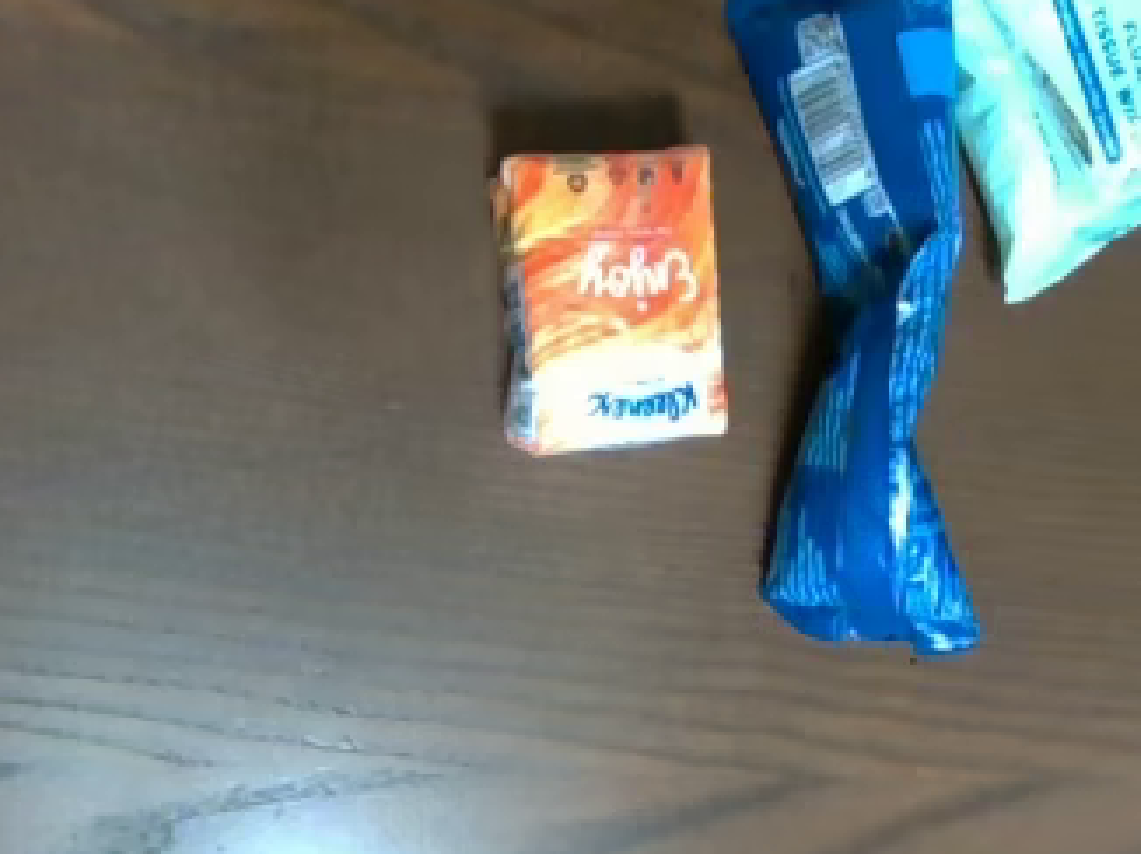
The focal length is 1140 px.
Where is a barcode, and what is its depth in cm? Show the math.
Pixel: (827, 99)
Opposite edges: (813, 59), (854, 197)
Apparent span = √((854 − 813)² + (197 − 59)²) = 144 px
Real span ≈ 3.6 cm
Depth = focal length × real span ÷ apparent span = 1140 × 3.6 ÷ 144 = 28.5 cm
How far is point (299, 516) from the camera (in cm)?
29.9
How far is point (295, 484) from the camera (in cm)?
29.8
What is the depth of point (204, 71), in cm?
28.0
